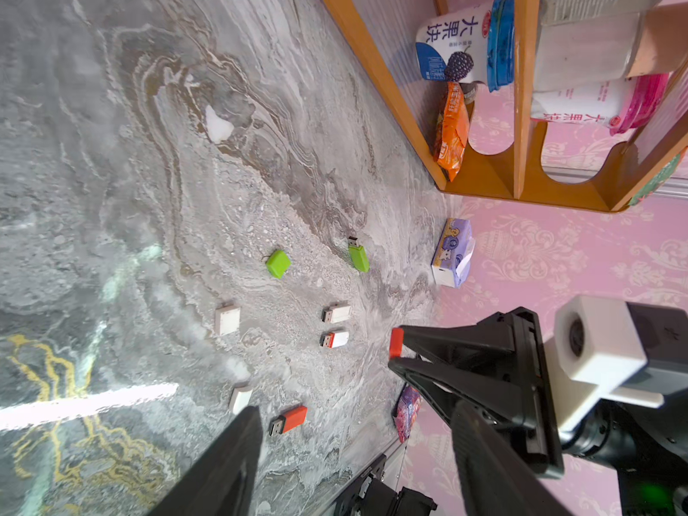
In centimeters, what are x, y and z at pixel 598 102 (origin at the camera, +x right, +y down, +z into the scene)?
(27.2, -15.5, 29.3)

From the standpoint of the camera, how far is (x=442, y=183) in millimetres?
551

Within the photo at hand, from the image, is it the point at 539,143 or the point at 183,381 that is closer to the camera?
the point at 183,381

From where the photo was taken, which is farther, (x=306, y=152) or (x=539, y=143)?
(x=539, y=143)

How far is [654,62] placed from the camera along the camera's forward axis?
236 mm

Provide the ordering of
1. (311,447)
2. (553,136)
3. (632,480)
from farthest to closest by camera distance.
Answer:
1. (553,136)
2. (311,447)
3. (632,480)

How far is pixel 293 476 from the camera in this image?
0.362 meters

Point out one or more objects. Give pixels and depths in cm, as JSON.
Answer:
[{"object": "white drive", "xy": [336, 314], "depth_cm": 35.1}, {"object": "wooden shelf", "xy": [522, 133], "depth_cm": 31.3}, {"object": "green cap", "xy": [278, 264], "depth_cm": 25.4}, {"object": "green drive", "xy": [359, 257], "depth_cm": 35.6}, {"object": "white cap", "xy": [227, 319], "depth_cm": 22.3}]

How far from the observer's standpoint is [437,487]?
783 millimetres

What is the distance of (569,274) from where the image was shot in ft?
2.346

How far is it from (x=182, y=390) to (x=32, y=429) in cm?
7.3

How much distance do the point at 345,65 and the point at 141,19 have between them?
0.602ft

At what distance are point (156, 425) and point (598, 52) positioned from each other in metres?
0.455

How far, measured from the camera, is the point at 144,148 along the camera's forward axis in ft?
0.533

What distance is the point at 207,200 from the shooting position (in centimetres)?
19.7

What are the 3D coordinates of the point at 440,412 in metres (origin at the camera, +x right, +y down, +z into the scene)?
(0.072, 0.107, 0.212)

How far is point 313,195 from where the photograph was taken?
0.932ft

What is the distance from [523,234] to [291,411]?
75.3cm
